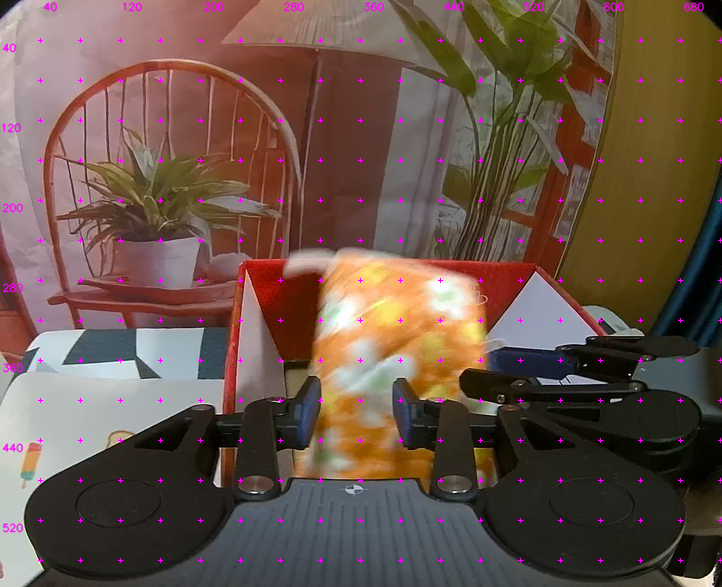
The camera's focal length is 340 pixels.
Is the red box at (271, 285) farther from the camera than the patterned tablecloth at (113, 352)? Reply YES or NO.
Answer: NO
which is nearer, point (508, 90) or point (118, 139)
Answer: point (118, 139)
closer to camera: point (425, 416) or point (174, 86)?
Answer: point (425, 416)
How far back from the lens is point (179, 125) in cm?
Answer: around 32.5 centimetres
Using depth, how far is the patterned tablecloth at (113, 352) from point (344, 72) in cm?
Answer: around 42.3 centimetres
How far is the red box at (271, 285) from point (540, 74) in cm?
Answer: around 46.2 centimetres
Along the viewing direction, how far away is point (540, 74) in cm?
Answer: around 35.0 centimetres
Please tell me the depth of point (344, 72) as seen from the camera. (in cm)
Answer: around 33.1 centimetres
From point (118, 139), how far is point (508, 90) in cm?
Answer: around 52.1 centimetres
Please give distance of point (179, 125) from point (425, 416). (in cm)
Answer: around 40.8 centimetres
